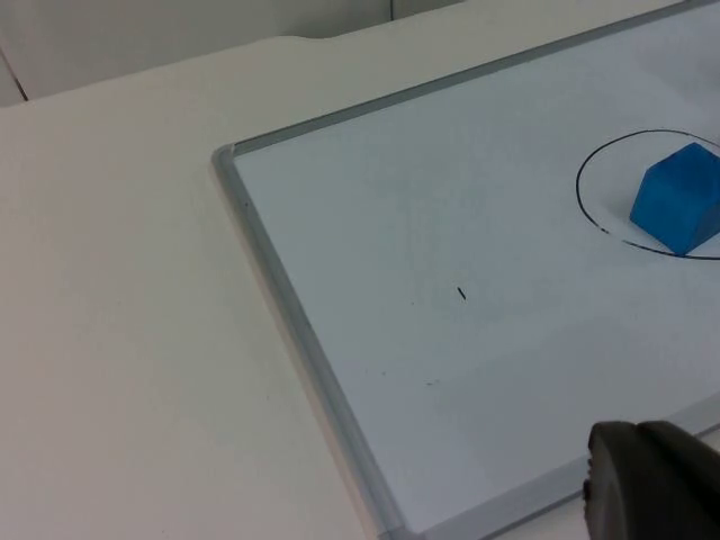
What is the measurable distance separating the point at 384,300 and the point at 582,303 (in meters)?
0.136

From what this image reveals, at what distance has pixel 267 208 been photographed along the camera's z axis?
557 mm

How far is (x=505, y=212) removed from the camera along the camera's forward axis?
1.759ft

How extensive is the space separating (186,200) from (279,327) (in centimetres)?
16.2

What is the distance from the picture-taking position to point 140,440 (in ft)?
1.409

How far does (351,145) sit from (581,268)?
0.742 feet

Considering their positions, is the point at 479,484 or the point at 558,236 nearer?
the point at 479,484

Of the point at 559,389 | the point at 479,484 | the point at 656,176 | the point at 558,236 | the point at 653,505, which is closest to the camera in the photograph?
the point at 653,505

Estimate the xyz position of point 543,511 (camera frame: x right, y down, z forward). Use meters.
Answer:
(0.099, 0.127, 0.385)

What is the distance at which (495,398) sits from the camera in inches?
16.95

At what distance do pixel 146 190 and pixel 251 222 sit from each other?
0.342 ft

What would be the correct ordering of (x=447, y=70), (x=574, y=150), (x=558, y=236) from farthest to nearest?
(x=447, y=70)
(x=574, y=150)
(x=558, y=236)

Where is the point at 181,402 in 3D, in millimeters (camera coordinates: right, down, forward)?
(-117, 77, 445)

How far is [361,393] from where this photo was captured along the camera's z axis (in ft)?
1.441

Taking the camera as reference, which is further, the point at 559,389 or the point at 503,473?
the point at 559,389

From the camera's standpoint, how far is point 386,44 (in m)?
0.712

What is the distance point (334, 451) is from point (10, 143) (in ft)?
1.454

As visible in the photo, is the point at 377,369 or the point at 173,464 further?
the point at 377,369

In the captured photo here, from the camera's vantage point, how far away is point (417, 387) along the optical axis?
0.440m

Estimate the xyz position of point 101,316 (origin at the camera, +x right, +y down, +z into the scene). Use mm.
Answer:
(-187, 24, 496)

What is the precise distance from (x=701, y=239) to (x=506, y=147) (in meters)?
0.172

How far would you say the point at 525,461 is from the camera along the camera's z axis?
1.322ft

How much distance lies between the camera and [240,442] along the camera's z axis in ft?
1.389
